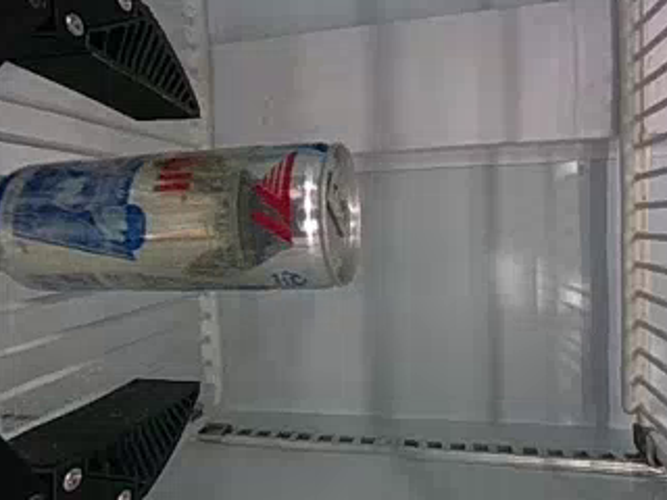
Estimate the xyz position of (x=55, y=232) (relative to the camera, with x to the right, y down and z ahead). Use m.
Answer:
(-0.098, -0.006, 0.166)

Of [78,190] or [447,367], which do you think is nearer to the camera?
[78,190]

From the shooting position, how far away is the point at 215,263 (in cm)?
15.4

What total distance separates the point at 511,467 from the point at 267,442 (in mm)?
152

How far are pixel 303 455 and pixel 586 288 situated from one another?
21.1 centimetres

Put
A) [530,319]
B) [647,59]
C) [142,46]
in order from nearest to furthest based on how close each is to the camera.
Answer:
[142,46] < [647,59] < [530,319]

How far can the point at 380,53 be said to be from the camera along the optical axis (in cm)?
29.4

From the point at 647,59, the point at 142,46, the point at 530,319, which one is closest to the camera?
the point at 142,46

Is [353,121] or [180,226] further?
[353,121]

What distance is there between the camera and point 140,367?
0.294m

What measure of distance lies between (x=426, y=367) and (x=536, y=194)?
140 mm

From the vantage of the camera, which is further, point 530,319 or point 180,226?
point 530,319

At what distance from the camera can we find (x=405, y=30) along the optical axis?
0.945 ft

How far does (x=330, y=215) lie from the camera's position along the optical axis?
145mm

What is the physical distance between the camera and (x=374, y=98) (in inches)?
11.74

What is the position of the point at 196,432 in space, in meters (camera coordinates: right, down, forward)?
(-0.092, 0.124, 0.314)

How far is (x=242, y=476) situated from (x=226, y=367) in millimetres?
99

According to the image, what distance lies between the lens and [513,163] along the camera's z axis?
0.286 metres

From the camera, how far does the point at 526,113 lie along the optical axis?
0.273m

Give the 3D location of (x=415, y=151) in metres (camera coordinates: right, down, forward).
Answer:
(0.055, -0.066, 0.297)

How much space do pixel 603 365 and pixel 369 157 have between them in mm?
208

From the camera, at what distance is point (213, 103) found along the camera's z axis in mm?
328

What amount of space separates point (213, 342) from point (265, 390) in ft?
0.179
